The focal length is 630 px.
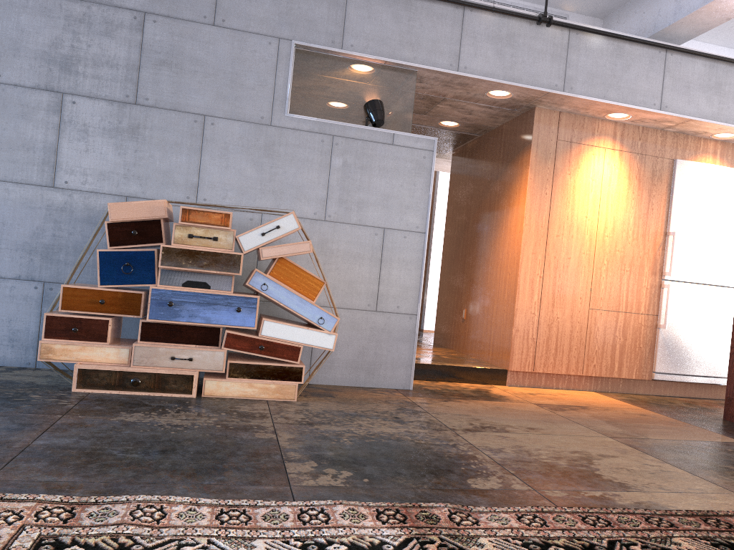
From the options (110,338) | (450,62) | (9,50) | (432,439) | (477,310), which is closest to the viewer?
(432,439)

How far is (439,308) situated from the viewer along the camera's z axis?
831 cm

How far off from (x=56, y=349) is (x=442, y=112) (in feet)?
14.2

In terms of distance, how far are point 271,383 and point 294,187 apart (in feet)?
5.39

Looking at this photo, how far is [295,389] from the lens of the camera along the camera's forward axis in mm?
4367

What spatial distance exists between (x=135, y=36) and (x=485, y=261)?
399 cm

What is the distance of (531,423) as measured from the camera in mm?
4414

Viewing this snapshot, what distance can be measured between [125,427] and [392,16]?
382 centimetres

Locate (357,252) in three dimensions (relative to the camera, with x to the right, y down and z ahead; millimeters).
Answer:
(-302, -300, 5225)

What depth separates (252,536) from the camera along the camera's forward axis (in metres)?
2.03

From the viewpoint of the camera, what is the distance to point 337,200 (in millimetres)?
5172

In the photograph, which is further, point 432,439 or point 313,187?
point 313,187

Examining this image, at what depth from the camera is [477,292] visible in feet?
23.3

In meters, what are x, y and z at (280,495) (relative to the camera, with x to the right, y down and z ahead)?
(-0.44, 0.81, 2.48)

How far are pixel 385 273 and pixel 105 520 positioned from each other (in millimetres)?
3491

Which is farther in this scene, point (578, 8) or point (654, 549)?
point (578, 8)

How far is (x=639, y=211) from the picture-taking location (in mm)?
6428

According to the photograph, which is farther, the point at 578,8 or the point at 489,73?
the point at 578,8

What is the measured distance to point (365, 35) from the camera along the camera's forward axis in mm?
5190

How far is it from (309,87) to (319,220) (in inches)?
43.1

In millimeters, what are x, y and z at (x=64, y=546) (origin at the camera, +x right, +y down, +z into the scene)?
(-946, 739, 1822)

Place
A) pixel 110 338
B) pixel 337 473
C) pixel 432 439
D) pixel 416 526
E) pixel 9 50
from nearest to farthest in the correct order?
pixel 416 526, pixel 337 473, pixel 432 439, pixel 110 338, pixel 9 50

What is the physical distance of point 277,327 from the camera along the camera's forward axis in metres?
4.35
